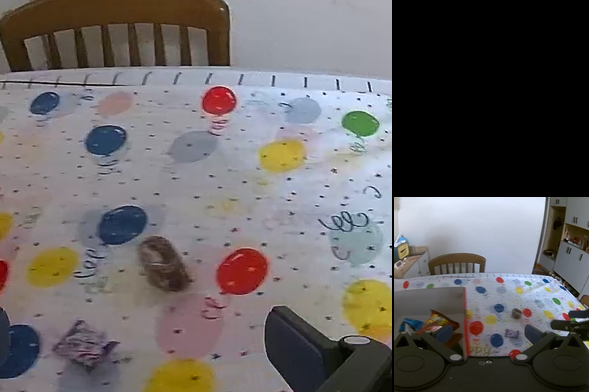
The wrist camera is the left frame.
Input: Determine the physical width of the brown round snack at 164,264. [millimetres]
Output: ~27 millimetres
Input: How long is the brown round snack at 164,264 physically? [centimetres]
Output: ~4.2 centimetres
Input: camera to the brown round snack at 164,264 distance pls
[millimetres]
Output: ~311 millimetres
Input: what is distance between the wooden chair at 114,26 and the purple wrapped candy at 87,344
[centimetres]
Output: ~72.6 centimetres
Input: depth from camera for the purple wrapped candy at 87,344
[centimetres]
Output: ~29.6 centimetres
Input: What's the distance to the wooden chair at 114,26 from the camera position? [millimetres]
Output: ~886 millimetres
